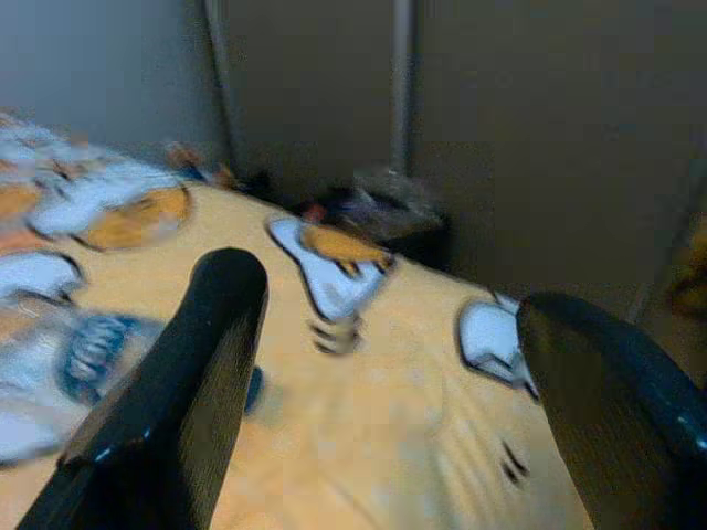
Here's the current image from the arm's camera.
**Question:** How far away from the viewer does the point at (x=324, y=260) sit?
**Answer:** 40.0 centimetres

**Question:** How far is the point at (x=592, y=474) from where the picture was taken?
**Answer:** 7.6 centimetres

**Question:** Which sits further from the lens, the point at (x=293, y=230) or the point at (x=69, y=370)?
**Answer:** the point at (x=293, y=230)

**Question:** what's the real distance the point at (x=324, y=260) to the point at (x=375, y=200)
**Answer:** 72.6 centimetres

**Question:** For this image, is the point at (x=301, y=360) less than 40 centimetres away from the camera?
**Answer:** yes

